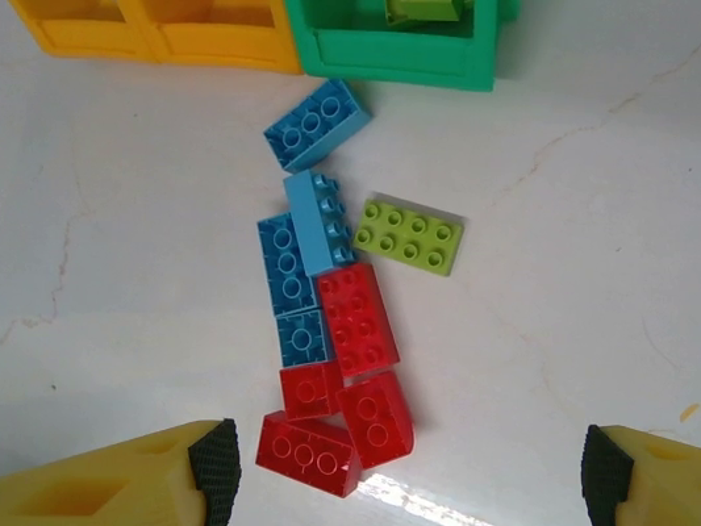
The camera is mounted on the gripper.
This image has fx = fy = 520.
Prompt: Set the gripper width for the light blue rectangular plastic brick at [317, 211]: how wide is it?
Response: approximately 0.033 metres

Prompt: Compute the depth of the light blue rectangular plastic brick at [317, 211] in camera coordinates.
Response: approximately 0.310 metres

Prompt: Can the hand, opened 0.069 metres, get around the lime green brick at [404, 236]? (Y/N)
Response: Y

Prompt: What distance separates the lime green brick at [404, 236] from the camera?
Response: approximately 0.314 metres

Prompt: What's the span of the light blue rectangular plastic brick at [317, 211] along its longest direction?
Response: approximately 0.062 metres

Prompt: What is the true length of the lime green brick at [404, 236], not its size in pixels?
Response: approximately 0.064 metres

